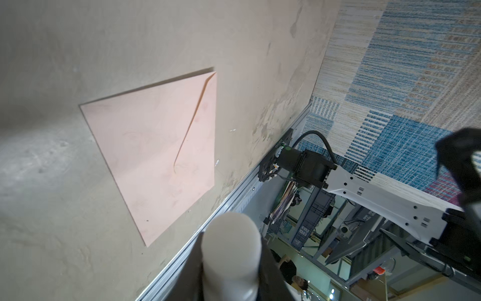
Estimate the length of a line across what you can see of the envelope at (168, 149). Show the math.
Actual size ≈ 10.9 cm
Opposite edges: (112, 176), (215, 127)
Apparent size = √((215 − 112)² + (176 − 127)²) = 114 px
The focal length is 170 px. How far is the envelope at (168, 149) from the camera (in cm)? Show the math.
Depth = focal length × actual size ÷ apparent size = 170 × 10.9 ÷ 114 = 16.3 cm
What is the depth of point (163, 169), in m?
0.162
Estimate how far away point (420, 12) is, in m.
0.420
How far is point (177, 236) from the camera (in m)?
0.237
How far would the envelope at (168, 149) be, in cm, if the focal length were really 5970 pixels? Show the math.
Depth = focal length × actual size ÷ apparent size = 5970 × 10.9 ÷ 114 = 570.8 cm
